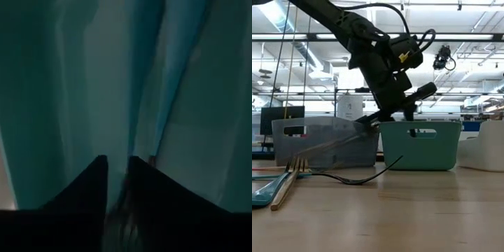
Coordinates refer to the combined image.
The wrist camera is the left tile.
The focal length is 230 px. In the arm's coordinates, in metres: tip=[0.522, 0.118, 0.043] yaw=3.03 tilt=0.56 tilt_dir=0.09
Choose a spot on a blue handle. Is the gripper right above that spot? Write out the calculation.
Blue handle: pixel (176, 59)
Spot straight below the gripper: (149, 136)
Error right in the image ≈ 0.009 m
Error up in the image ≈ 0.045 m
Image right, in the arm's axes = (cos(yaw), sin(yaw)) = (cos(3.03), sin(3.03)) = (-0.994, 0.111)
Image up, in the arm's axes = (-sin(yaw), cos(yaw)) = (-0.111, -0.994)
Move = error right · image right + error up · image up = 0.009 · (-0.994, 0.111) + 0.045 · (-0.111, -0.994) = (-0.014, -0.044) m
Goal = tip + move = (0.522, 0.118) + (-0.014, -0.044) = (0.508, 0.074) m
Distance to move = √((-0.014)² + (-0.044)²) = 0.046 m
Lined up (within 0.02 m)? 0.046 ≥ 0.02, so no
